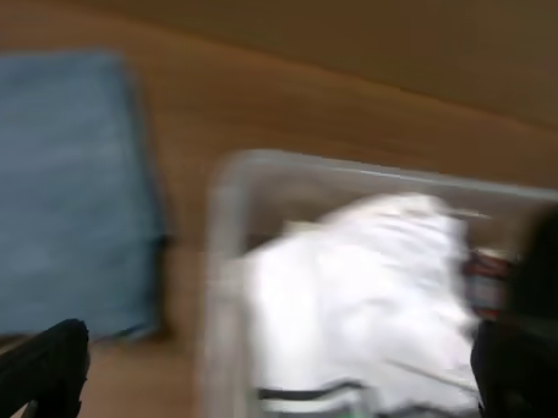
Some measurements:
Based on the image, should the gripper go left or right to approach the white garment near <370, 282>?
Right

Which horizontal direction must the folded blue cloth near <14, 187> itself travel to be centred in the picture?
Right

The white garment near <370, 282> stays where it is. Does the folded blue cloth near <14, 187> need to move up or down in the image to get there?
Down

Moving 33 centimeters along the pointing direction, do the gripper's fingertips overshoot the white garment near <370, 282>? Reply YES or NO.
YES

